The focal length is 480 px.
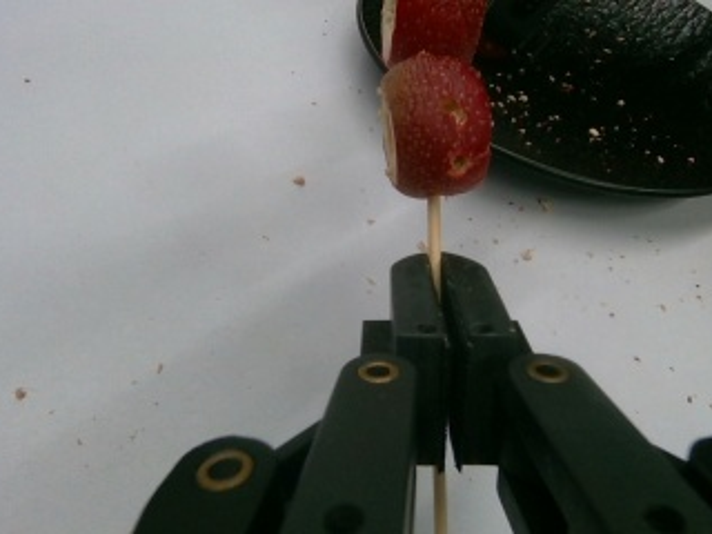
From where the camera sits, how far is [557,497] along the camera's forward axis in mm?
54

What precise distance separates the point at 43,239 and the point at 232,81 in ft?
0.337

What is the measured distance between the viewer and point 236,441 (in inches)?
2.47

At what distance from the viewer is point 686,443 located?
0.138 meters

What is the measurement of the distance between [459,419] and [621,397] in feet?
0.311

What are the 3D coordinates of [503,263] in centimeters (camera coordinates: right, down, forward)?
(5.4, -0.1, 17.2)

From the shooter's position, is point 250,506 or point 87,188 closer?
point 250,506

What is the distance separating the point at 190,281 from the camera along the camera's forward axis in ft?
0.516

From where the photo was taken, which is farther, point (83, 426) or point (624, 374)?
point (624, 374)

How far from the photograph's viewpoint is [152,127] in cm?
19.5

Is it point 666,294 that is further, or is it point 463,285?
point 666,294

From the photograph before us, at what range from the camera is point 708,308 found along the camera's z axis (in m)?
0.168

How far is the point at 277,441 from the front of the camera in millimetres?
131

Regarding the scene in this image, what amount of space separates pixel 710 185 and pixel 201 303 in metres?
0.188

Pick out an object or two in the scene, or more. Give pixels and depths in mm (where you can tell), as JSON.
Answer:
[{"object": "thin skewer", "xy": [430, 228]}, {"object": "black plate", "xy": [681, 101], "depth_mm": 225}]

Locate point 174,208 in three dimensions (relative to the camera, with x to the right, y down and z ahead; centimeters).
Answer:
(-6.3, -2.1, 17.4)

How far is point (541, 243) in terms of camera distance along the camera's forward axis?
0.179 m
